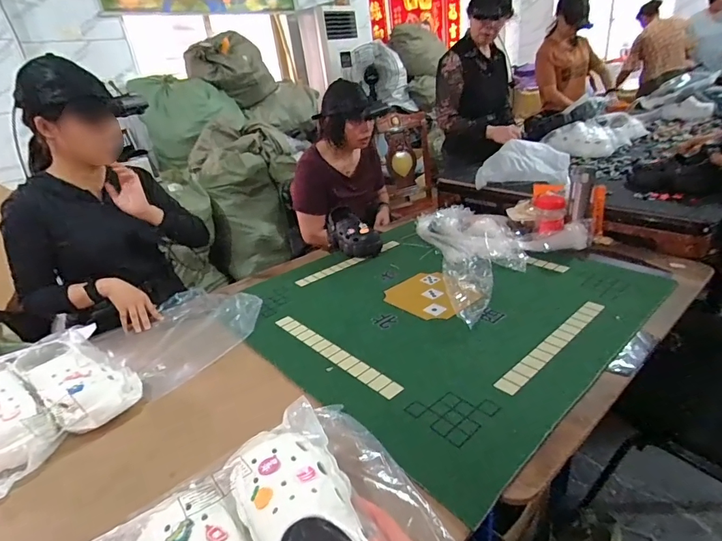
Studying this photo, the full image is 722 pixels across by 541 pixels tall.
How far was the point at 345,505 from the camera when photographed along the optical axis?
477 millimetres

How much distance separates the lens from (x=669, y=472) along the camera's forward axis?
1271 millimetres

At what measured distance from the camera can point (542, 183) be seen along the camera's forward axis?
157.9cm

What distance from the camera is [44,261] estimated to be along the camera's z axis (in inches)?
46.89

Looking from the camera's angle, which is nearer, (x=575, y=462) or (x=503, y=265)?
(x=503, y=265)

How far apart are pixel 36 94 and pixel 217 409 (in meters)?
0.905

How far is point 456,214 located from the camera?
1639mm

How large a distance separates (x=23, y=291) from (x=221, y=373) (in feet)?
2.383

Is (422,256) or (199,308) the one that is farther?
(422,256)

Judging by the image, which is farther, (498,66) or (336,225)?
(498,66)

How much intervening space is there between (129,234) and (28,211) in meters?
0.234

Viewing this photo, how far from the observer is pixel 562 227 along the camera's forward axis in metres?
1.331

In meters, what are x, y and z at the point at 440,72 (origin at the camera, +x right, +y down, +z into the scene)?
(0.394, -0.970, 1.977)

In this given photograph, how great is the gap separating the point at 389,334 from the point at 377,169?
1.179 meters

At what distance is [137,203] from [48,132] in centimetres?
24.8

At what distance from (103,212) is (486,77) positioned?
1786 millimetres

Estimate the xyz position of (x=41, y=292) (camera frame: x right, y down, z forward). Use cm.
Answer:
(-90.2, 6.1, 121.0)

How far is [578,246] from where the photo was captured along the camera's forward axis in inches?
52.18

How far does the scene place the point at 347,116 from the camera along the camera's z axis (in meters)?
1.653

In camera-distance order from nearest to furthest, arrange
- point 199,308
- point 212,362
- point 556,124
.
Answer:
point 212,362 < point 199,308 < point 556,124

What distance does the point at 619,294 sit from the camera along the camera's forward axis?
3.559 ft

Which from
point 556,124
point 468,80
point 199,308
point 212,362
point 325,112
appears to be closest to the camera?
point 212,362

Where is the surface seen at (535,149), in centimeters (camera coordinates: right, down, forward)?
(77.1, -53.2, 175.1)
